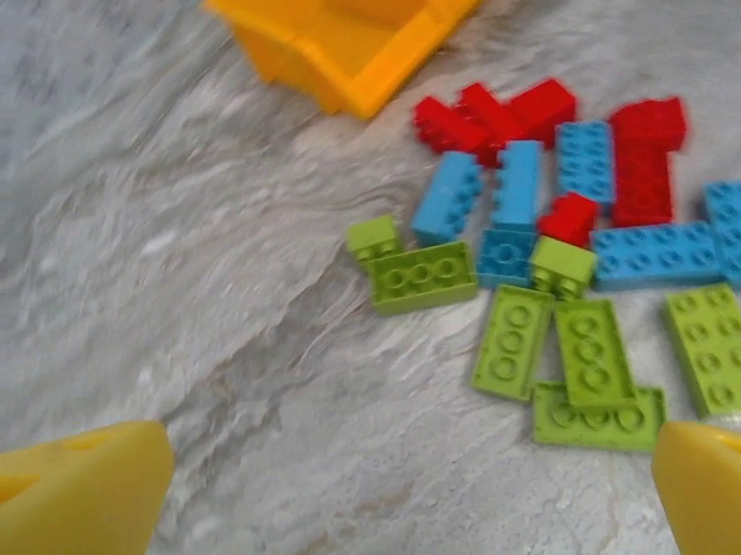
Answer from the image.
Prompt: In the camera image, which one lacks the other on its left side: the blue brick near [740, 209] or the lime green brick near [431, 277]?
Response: the lime green brick

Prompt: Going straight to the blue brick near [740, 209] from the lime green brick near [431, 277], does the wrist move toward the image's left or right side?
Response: right

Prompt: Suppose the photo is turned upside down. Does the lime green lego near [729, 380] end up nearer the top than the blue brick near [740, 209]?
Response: yes

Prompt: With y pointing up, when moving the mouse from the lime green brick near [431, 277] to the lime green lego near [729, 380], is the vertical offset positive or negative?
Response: negative

